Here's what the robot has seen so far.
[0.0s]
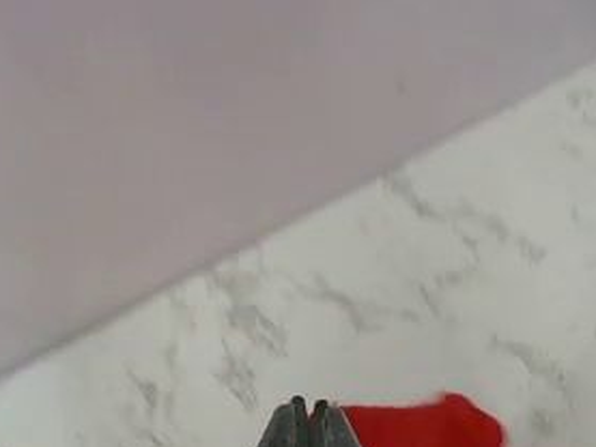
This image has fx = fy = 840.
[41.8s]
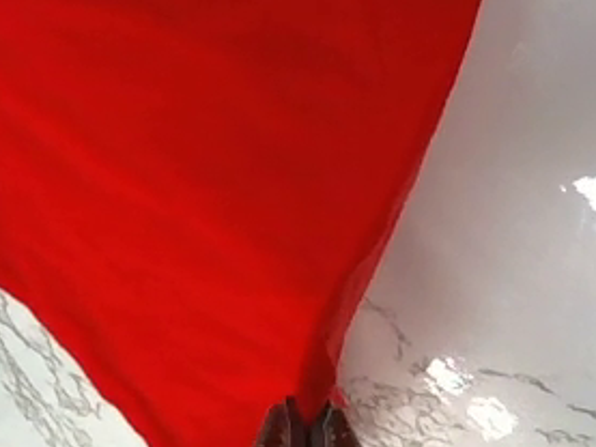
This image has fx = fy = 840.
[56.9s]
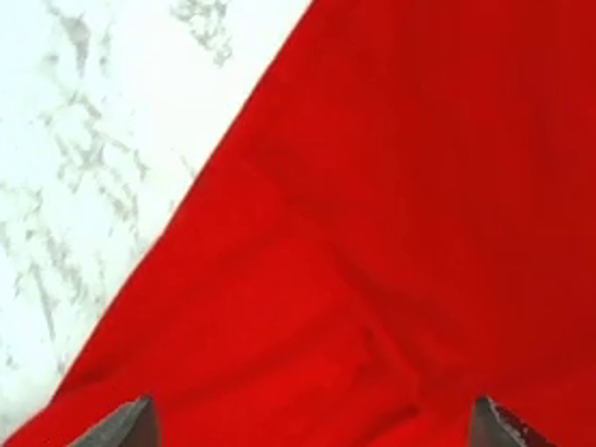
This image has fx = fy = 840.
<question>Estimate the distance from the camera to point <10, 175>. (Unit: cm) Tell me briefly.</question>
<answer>The range from the camera to point <10, 175> is 49.1 centimetres.</answer>
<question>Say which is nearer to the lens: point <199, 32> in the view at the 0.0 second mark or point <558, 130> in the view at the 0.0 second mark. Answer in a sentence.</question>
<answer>Point <199, 32> in the view at the 0.0 second mark and point <558, 130> in the view at the 0.0 second mark differ in depth, and the closer of them is point <199, 32> in the view at the 0.0 second mark.</answer>
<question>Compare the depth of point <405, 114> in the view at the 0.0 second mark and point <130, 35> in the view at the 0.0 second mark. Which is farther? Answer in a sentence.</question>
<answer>Between point <405, 114> in the view at the 0.0 second mark and point <130, 35> in the view at the 0.0 second mark, the more distant from the lens is point <405, 114> in the view at the 0.0 second mark.</answer>
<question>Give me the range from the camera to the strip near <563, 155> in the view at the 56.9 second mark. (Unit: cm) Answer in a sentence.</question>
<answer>The z-distance from the camera to the strip near <563, 155> in the view at the 56.9 second mark is 34.1 centimetres.</answer>
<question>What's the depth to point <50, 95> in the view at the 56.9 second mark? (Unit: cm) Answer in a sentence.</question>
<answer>The scene depth at point <50, 95> in the view at the 56.9 second mark is 47.9 centimetres.</answer>
